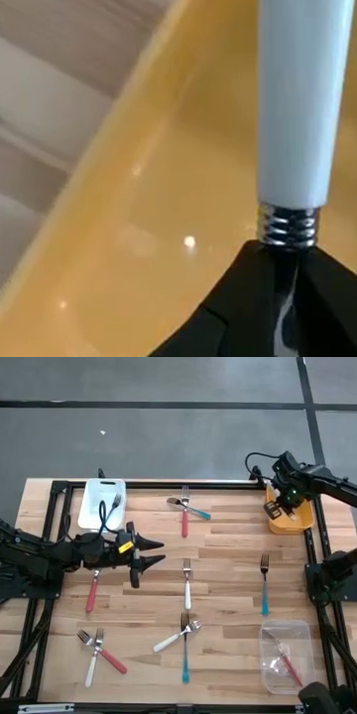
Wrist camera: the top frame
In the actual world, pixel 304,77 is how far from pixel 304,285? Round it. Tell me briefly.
Pixel 304,77 and pixel 304,285 are 4 cm apart.
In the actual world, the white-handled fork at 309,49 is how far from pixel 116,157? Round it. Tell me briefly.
The white-handled fork at 309,49 and pixel 116,157 are 10 cm apart.
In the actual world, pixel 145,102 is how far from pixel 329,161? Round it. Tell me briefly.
Pixel 145,102 and pixel 329,161 are 9 cm apart.
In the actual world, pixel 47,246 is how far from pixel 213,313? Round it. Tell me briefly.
Pixel 47,246 and pixel 213,313 are 11 cm apart.
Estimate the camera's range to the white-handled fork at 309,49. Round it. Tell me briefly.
The estimated depth of the white-handled fork at 309,49 from the camera is 8 cm.
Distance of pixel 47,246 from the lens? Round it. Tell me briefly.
In camera coordinates, pixel 47,246 has a depth of 17 cm.
